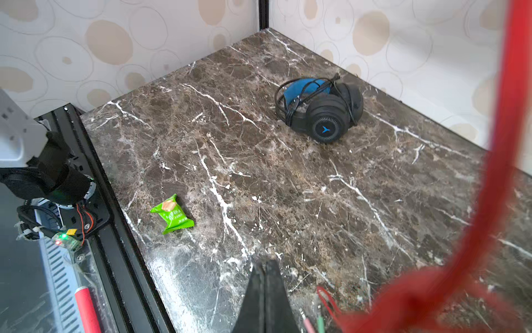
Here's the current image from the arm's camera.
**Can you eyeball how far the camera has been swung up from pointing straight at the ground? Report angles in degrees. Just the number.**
32

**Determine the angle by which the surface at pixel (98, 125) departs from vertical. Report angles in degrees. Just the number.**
90

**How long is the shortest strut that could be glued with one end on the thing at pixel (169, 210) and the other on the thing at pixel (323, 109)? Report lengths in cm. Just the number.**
27.8

